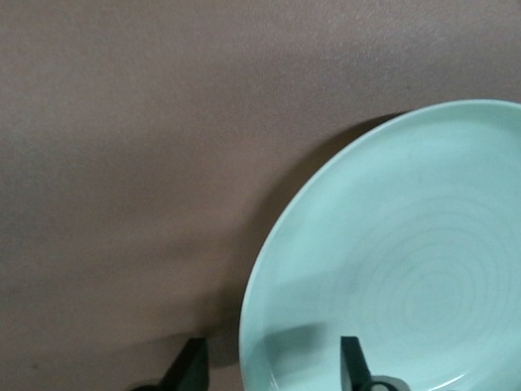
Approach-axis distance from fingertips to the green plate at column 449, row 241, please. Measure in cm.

approx. 1.1 cm

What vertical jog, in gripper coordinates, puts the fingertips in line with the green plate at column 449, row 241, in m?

0.048 m up

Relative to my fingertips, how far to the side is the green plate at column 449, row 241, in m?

0.077 m right

